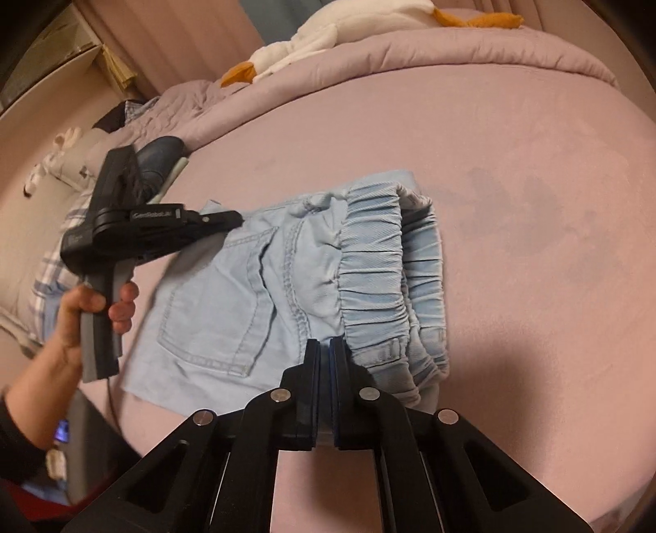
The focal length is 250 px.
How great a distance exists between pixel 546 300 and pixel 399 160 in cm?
15.9

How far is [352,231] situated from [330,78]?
0.53 metres

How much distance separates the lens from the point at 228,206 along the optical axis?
0.27 m

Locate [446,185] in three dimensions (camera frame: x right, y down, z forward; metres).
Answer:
(0.085, -0.069, 0.159)

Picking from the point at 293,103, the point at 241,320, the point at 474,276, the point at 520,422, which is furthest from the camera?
the point at 293,103

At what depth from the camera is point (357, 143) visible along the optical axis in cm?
23.6

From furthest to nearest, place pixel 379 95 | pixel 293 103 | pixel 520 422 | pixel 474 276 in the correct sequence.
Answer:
pixel 293 103, pixel 379 95, pixel 474 276, pixel 520 422

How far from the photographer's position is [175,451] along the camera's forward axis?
0.05 metres

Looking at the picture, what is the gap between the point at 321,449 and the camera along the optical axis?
0.365 ft

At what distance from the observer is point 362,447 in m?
0.06

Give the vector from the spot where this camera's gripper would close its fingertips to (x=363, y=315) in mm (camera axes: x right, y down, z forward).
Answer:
(14, -22, -24)

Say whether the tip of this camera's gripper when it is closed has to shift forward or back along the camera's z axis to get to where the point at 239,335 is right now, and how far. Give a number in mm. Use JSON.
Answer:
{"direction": "forward", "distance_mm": 38}

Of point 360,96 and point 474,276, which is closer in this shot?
point 474,276

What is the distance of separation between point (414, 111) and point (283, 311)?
0.860 ft

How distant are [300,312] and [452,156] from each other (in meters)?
0.17

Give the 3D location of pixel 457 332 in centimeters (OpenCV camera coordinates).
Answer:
(6.4, 2.5, 11.2)

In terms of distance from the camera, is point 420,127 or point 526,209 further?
point 420,127

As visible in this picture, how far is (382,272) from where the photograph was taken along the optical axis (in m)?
0.11

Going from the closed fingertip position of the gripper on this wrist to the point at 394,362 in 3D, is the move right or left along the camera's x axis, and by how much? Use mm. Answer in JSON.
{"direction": "right", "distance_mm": 27}

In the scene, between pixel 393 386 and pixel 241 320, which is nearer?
pixel 393 386

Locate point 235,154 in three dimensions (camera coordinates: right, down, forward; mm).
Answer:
(-160, -220, 385)

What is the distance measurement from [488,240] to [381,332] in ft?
0.29

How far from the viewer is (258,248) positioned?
0.19 m

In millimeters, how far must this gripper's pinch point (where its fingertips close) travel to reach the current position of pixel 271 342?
46

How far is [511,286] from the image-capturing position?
4.25 inches

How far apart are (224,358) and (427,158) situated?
0.725ft

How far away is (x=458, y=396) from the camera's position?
0.10 metres
